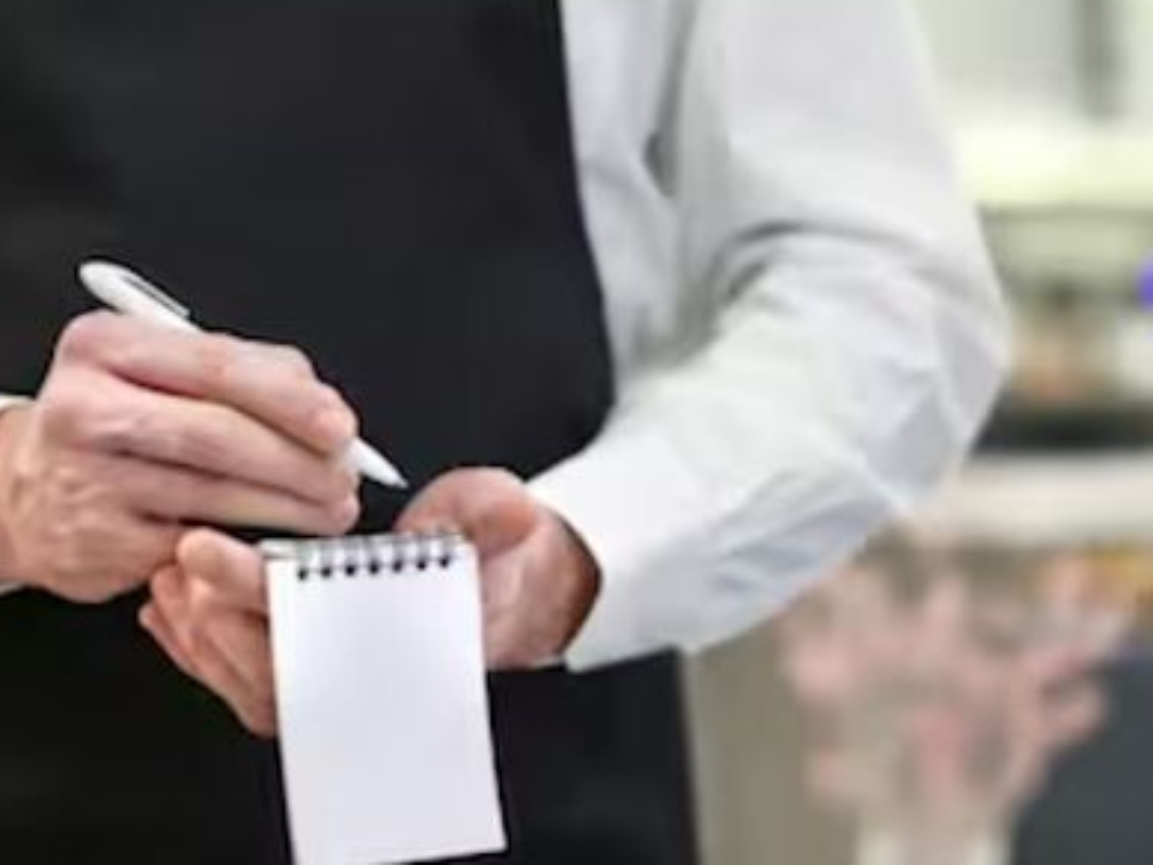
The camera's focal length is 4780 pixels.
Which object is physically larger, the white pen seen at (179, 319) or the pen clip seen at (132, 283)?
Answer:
The white pen.
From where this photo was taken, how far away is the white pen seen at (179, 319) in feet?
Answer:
5.4 feet.
